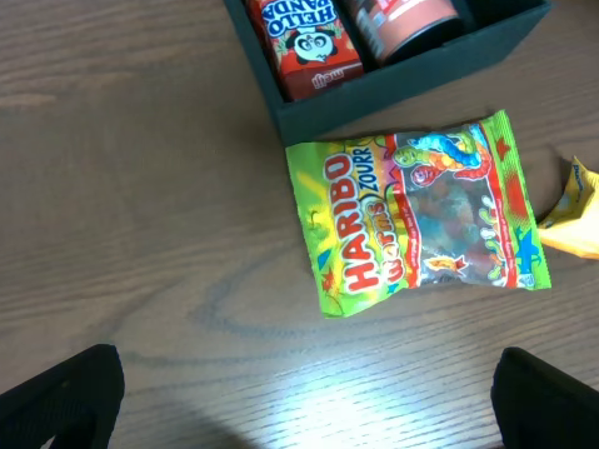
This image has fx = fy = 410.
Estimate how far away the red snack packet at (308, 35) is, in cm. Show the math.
True size ≈ 5.4 cm
Opposite edges: (273, 51), (339, 21)
Apparent size = sqrt((339 - 273)^2 + (51 - 21)^2) = 72 px
Depth = focal length * true size / apparent size = 410 * 5.4 / 72 = 30.8 cm
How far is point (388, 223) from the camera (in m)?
0.296
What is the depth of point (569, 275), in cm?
32.7
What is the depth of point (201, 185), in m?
0.339
